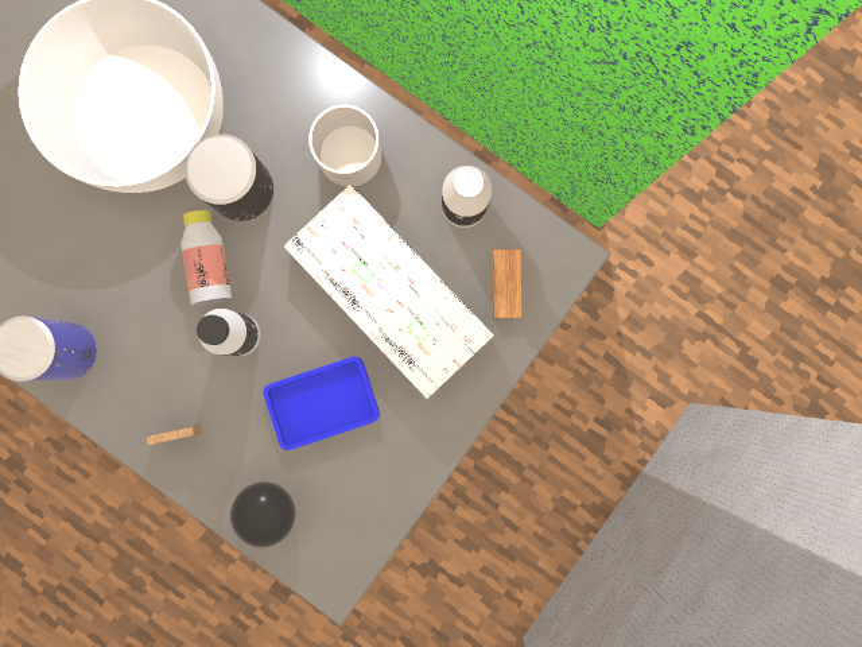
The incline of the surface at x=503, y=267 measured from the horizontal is 0 deg.
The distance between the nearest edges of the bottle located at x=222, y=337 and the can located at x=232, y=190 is 4.2 inches.
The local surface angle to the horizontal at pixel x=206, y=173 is 0 deg.
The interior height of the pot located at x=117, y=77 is 3.7 inches.
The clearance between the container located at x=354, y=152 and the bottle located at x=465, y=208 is 3.2 inches.
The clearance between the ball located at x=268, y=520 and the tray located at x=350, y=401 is 1.5 inches.
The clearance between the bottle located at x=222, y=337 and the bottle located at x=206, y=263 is 0.6 inches.
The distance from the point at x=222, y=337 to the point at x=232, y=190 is 6.0 inches.
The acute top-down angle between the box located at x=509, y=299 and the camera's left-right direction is 89 deg.
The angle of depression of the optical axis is 87 deg.
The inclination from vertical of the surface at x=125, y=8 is 4 deg.
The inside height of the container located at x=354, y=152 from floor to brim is 2.7 inches.
